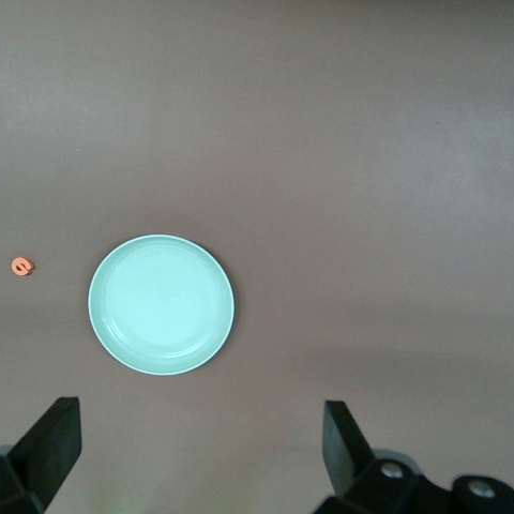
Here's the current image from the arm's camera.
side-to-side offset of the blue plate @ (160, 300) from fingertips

Left by 3.4in

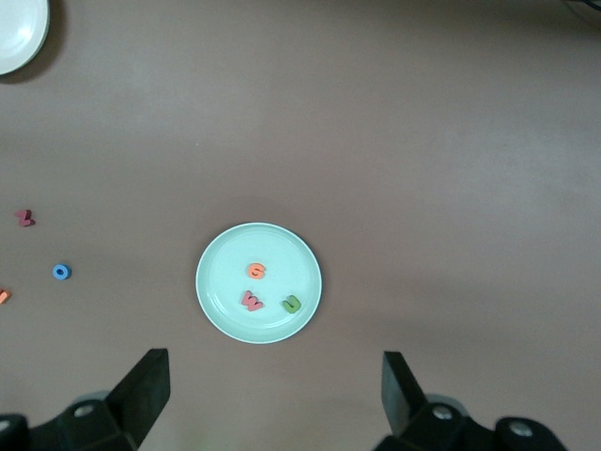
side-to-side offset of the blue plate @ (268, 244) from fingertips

Left by 1.6in

